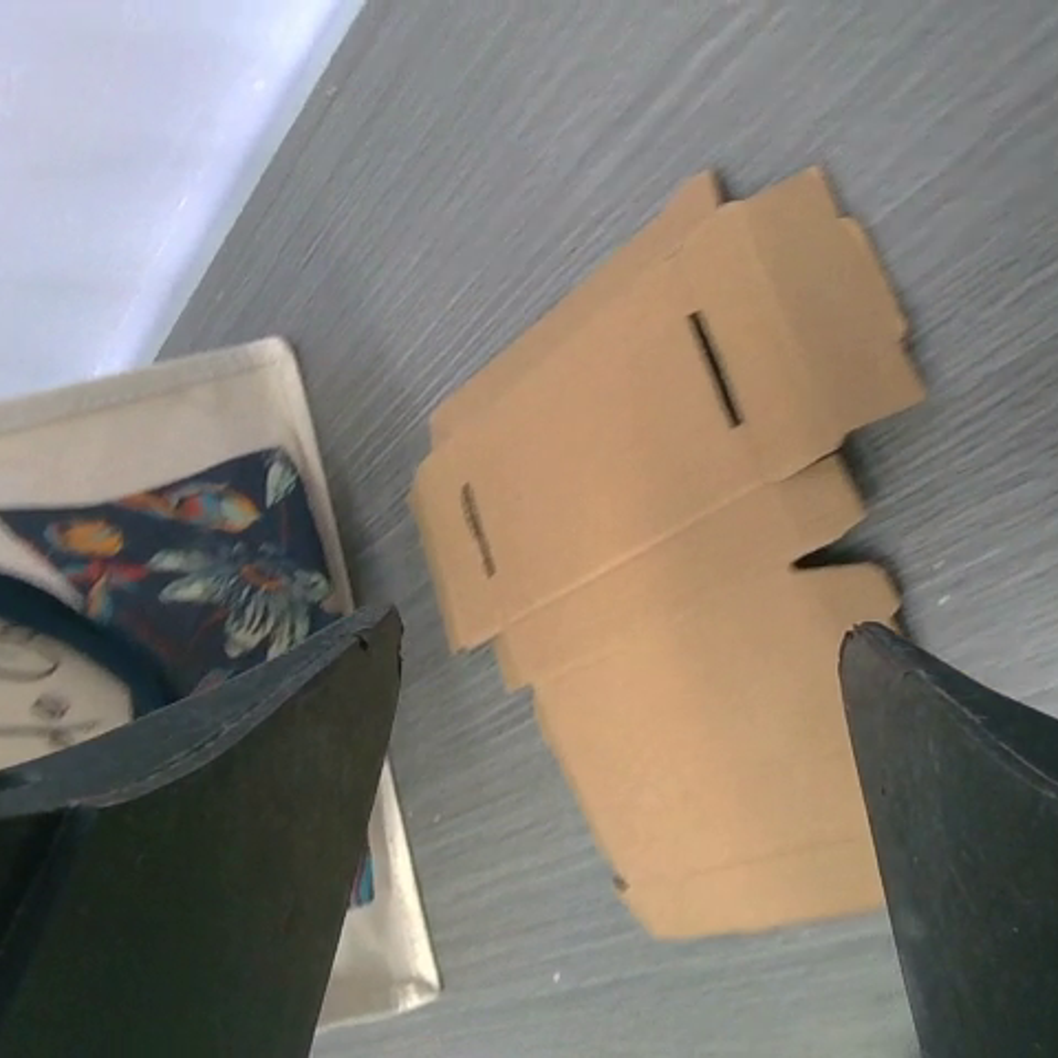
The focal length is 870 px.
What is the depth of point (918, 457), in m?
0.245
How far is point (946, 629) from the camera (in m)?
0.245
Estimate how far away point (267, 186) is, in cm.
43.9
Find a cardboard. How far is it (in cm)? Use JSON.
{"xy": [627, 483], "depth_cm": 29.7}
